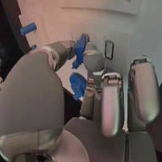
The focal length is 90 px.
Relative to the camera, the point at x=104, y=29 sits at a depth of 10 centimetres.
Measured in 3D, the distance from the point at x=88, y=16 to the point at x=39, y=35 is 15 centimetres.
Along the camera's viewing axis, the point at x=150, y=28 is 7 centimetres out.
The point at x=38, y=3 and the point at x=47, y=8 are 3 centimetres apart.
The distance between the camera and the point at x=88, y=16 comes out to 10 centimetres.
